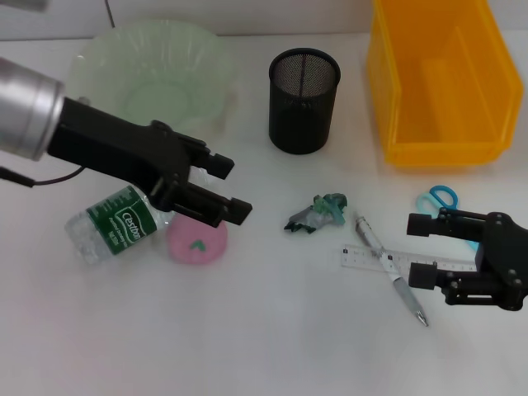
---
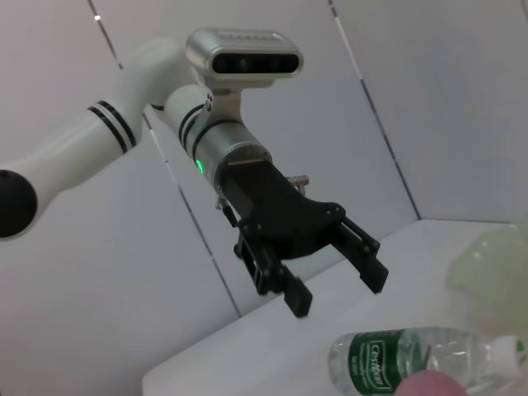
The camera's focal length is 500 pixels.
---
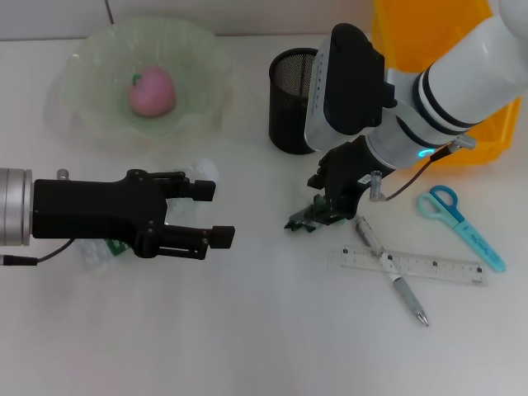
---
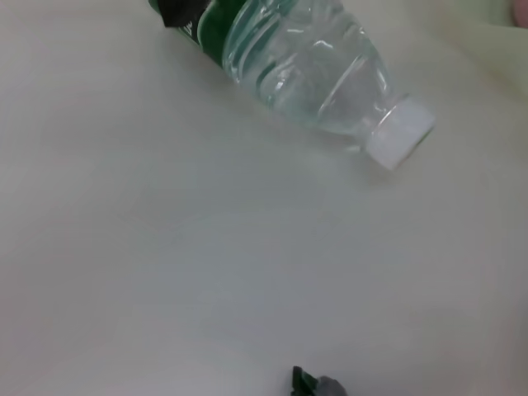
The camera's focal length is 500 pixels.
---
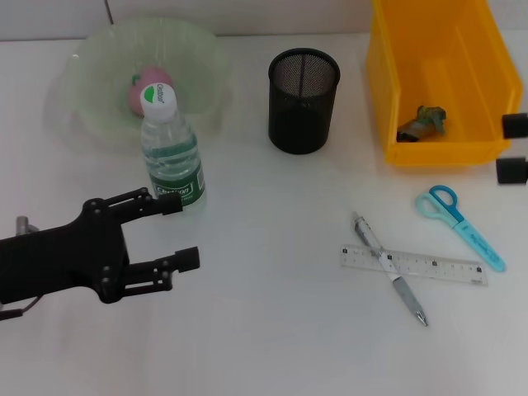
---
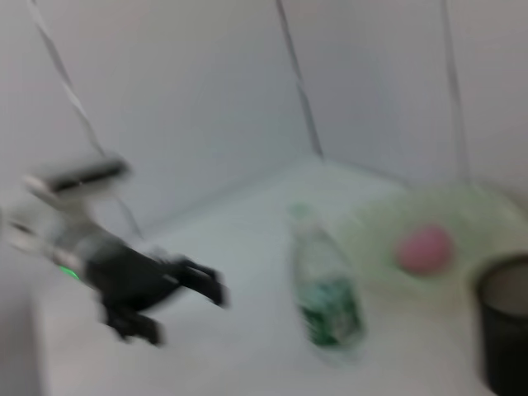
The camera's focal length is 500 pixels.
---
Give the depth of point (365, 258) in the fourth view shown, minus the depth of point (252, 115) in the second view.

-26.5 inches

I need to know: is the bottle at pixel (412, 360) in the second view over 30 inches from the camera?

No

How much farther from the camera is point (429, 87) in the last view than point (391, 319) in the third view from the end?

18.1 inches

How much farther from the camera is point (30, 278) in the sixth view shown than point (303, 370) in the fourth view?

26.8 inches

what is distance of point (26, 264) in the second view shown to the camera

32.4 inches

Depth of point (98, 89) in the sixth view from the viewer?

33.2 inches

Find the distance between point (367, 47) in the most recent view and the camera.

29.8 inches

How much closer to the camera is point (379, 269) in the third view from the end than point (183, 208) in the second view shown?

25.9 inches

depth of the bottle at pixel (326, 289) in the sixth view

18.0 inches

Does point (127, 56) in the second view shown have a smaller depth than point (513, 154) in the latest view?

No

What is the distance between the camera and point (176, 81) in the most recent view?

35.1 inches

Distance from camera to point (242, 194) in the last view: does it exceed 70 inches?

No

